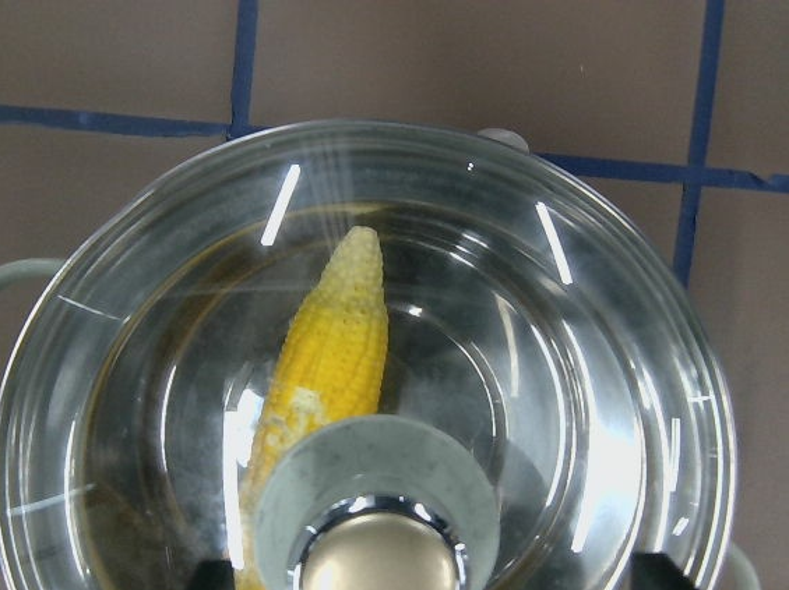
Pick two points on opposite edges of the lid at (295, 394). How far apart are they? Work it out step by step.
Real size ≈ 23.8 cm
Edge pixels: (2, 392), (727, 397)
Size in pixels = √((727 - 2)² + (397 - 392)²) = 725 px
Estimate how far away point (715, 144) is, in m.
0.342
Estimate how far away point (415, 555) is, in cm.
15.7
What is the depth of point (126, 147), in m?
0.330
